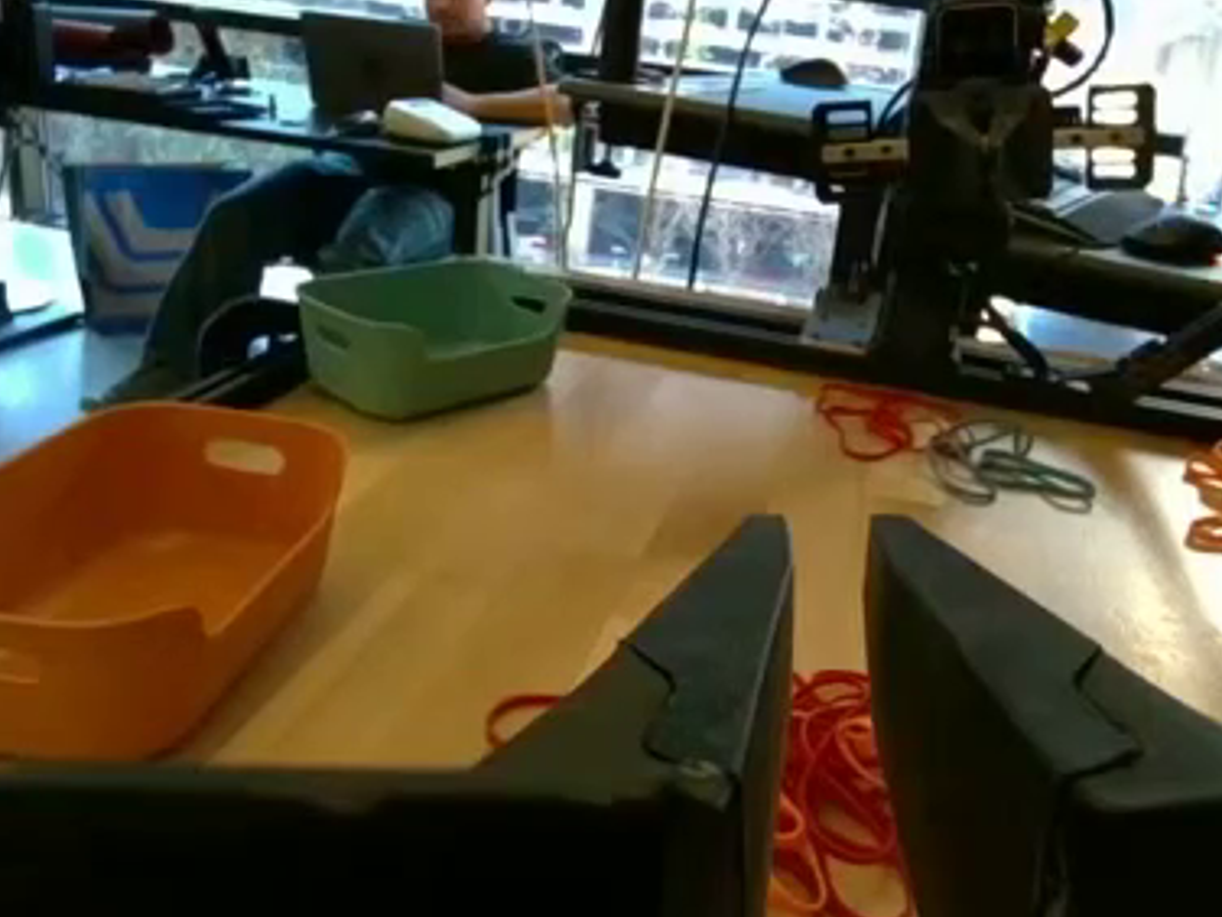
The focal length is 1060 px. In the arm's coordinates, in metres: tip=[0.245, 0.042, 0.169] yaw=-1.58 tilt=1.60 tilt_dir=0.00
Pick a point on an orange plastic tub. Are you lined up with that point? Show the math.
Orange plastic tub: pixel (76, 596)
Spot straight below the gripper: below the image
Error right in the image ≈ -0.231 m
Error up in the image ≈ 0.244 m
Image right, in the arm's axes = (cos(yaw), sin(yaw)) = (cos(-1.58), sin(-1.58)) = (-0.009, -1.000)
Image up, in the arm's axes = (-sin(yaw), cos(yaw)) = (1.000, -0.009)
Move = error right · image right + error up · image up = -0.231 · (-0.009, -1.000) + 0.244 · (1.000, -0.009) = (0.246, 0.229) m
Goal = tip + move = (0.245, 0.042) + (0.246, 0.229) = (0.491, 0.271) m
Length of the move = √(0.246² + 0.229²) = 0.336 m
Lined up (within 0.02 m)? 0.336 ≥ 0.02, so no
